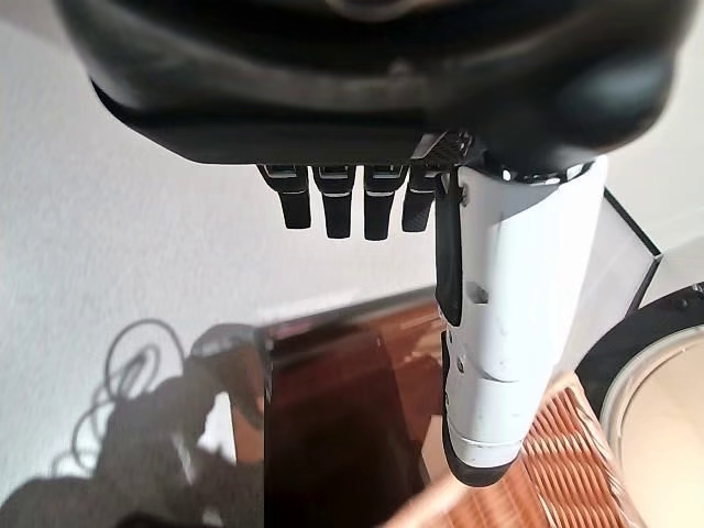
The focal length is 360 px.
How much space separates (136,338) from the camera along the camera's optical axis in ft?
1.678

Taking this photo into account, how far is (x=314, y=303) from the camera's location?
2.195 ft

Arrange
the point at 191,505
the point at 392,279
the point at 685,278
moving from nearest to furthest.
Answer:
the point at 191,505 < the point at 392,279 < the point at 685,278

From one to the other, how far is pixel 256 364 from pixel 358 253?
31.3 cm

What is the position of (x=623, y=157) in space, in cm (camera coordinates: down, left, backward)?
(-37.4, -96.7, -131.4)

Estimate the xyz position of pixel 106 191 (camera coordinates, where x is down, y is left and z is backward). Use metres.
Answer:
(-0.109, 0.416, -0.583)

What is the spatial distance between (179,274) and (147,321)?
0.087 meters

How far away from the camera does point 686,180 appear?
4.165 ft

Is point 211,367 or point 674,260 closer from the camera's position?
point 211,367

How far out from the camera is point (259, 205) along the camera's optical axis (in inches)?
27.87

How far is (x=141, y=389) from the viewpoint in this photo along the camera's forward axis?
487 millimetres

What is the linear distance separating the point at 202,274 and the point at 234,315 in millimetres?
87

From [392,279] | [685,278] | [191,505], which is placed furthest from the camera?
[685,278]

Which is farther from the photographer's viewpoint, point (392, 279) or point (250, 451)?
point (392, 279)

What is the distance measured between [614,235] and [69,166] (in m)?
1.633

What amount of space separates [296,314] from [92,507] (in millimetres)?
357

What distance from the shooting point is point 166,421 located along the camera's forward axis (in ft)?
1.588

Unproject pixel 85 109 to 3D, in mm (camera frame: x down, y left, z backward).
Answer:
(-266, 490, -633)

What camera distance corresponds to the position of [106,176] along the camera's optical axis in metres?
0.595

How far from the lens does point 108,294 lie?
0.519m

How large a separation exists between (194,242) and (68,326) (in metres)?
0.207

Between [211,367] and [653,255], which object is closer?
[211,367]

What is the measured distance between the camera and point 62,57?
0.662m
